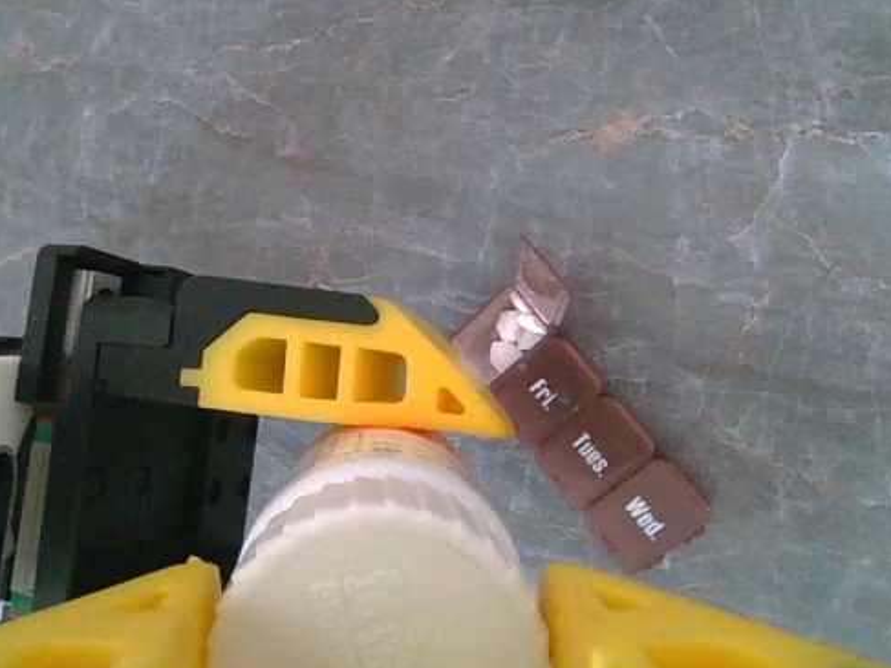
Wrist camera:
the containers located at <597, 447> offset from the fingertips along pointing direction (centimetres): 14.9
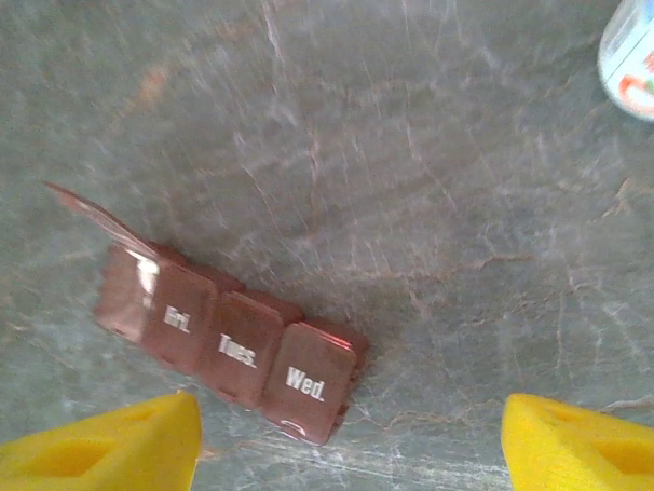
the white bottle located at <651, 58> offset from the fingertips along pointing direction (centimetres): 4.6
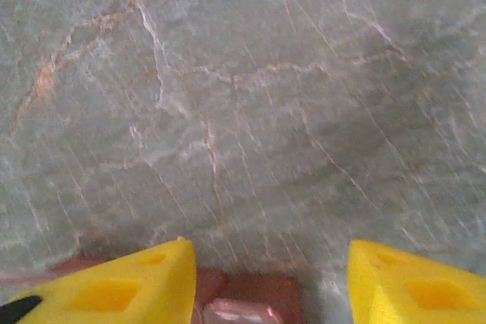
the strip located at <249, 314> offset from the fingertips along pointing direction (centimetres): 0.7
